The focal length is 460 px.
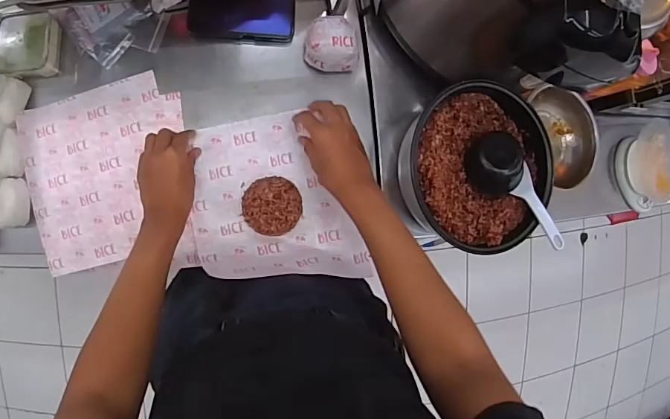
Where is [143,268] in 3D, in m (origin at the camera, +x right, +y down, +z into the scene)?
(-0.215, 0.070, 0.486)

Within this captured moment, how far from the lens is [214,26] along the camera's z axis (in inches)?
26.97

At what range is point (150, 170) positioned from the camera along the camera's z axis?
56.1 cm

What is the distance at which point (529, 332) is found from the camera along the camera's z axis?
1.717m

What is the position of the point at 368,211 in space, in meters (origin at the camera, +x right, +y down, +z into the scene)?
(0.041, 0.003, 0.563)

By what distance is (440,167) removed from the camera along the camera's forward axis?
62.1 cm

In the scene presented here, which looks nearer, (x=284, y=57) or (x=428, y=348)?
(x=428, y=348)

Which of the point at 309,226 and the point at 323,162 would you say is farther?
the point at 309,226

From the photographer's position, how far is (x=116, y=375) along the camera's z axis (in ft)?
1.301

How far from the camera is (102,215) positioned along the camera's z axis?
0.633 metres

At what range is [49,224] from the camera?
0.616 m

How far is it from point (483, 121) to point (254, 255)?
40.5 cm

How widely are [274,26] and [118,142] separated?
0.329 meters

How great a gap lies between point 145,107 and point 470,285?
54.17 inches

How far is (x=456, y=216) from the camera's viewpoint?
63.3 centimetres

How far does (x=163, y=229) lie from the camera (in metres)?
0.521

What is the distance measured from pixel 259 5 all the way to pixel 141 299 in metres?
0.535

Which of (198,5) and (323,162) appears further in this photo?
(198,5)

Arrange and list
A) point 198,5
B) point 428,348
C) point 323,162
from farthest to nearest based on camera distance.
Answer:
1. point 198,5
2. point 323,162
3. point 428,348

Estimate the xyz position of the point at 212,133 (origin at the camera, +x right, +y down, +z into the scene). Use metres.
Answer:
(-0.183, -0.115, 0.663)

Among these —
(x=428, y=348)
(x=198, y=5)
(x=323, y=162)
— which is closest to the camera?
(x=428, y=348)

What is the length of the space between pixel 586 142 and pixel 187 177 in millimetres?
691

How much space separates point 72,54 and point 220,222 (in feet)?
1.279
